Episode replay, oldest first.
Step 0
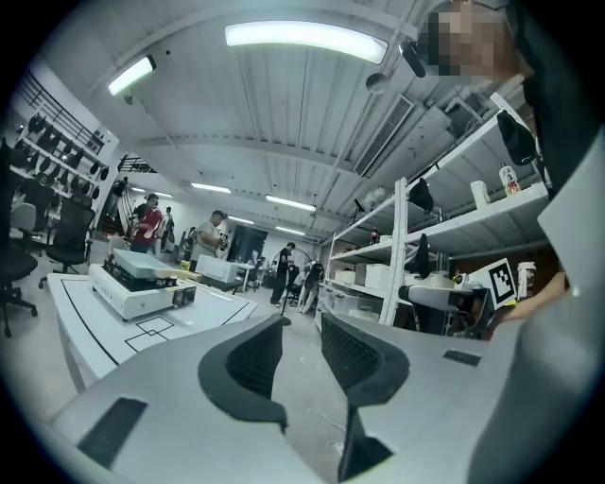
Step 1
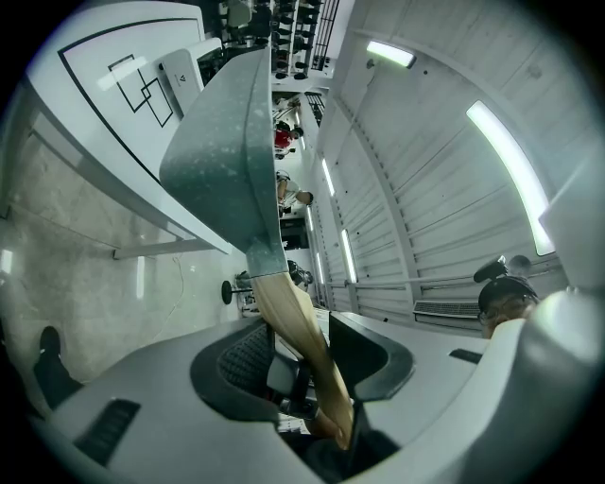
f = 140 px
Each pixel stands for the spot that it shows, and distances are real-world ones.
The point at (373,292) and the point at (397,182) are 2.3 m apart.
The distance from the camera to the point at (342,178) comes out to 3.7 m.
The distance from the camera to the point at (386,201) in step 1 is 2.0 m.
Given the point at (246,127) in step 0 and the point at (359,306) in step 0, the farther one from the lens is the point at (246,127) in step 0.
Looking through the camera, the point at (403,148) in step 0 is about 1.3 m away.
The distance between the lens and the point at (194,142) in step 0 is 2.0 m.
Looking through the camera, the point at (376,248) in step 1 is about 2.7 m away.
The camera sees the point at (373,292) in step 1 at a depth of 2.9 m.
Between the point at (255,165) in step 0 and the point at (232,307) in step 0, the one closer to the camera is the point at (232,307) in step 0.
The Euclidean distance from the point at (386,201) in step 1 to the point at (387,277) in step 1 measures 1.4 m.
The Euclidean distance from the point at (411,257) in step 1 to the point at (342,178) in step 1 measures 2.8 m.
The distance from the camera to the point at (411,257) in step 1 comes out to 1.8 m.
